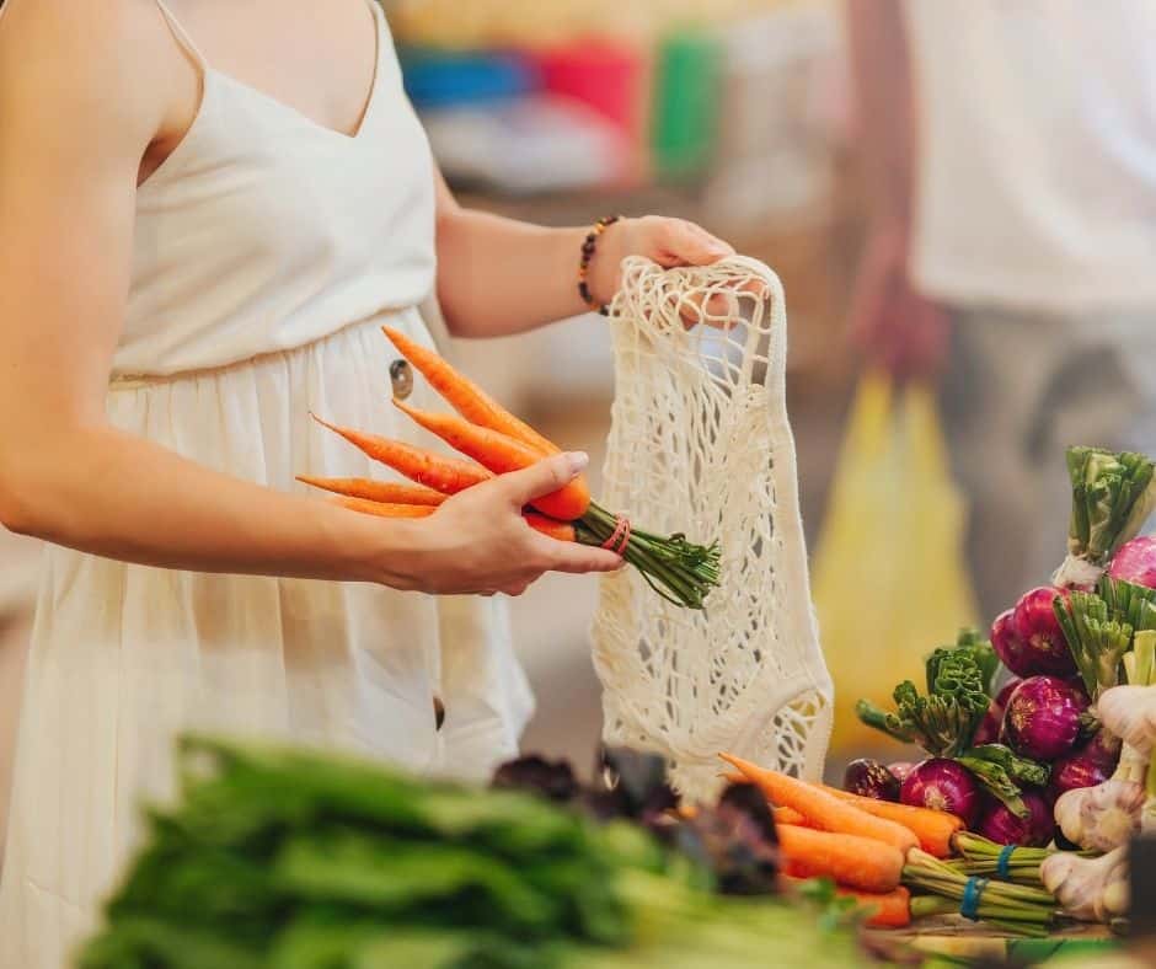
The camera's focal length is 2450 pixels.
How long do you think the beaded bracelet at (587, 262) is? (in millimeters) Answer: 65 millimeters
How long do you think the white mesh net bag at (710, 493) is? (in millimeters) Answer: 360 millimeters
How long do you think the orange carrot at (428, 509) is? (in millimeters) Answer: 161 millimeters
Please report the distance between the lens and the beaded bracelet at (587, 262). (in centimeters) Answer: 182.0 centimeters
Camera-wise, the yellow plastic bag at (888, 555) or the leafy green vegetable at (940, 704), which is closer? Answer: the leafy green vegetable
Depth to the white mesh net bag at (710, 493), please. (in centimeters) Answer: 168.5 centimeters
